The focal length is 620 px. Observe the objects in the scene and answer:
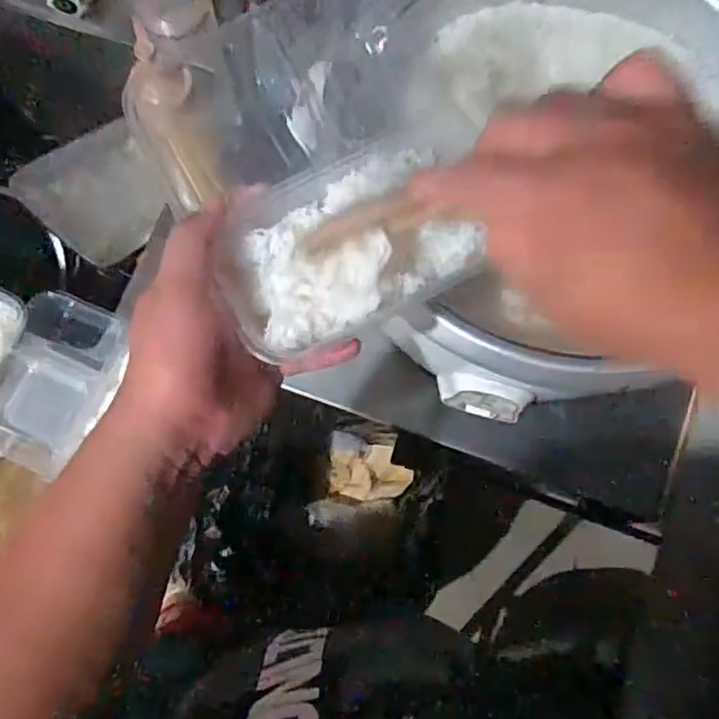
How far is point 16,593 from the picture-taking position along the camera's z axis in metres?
0.318

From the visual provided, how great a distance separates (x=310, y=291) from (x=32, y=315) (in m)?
0.467

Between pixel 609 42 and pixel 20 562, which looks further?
pixel 609 42

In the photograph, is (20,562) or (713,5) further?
(713,5)

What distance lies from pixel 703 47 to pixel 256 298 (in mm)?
487

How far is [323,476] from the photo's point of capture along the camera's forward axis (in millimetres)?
1219

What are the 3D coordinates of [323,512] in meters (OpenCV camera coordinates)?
(-0.066, 0.280, 1.132)

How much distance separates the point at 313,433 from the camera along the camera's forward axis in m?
1.221

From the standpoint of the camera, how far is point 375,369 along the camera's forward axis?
71.4cm

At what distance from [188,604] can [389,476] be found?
46.0 cm

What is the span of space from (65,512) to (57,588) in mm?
39

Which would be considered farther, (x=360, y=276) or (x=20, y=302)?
(x=20, y=302)

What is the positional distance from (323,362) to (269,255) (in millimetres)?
73

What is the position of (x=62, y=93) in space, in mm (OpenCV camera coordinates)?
(-417, -374, 869)

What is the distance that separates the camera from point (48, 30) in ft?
2.718

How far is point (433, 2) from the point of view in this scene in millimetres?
615

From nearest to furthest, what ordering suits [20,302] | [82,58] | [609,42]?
[609,42]
[20,302]
[82,58]

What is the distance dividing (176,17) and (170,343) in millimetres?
606

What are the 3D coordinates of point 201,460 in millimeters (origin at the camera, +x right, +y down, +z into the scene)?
(-92, 59, 361)

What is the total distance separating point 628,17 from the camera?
587 millimetres

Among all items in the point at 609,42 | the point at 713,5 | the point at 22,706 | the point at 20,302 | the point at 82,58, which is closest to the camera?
the point at 22,706

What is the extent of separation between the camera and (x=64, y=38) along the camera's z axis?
0.837 meters

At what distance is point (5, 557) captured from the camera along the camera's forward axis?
0.324 m
